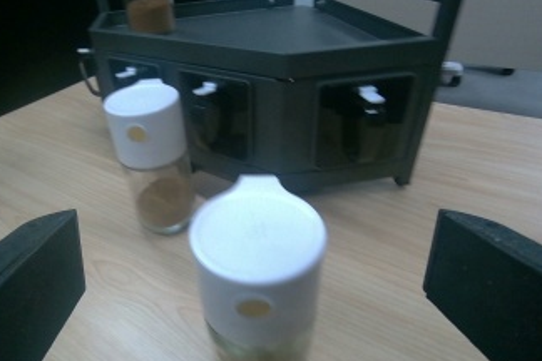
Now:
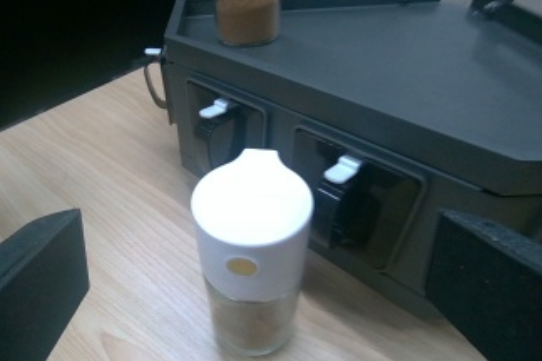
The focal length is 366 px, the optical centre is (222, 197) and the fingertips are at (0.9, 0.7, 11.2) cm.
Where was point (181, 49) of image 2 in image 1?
[102, 37]
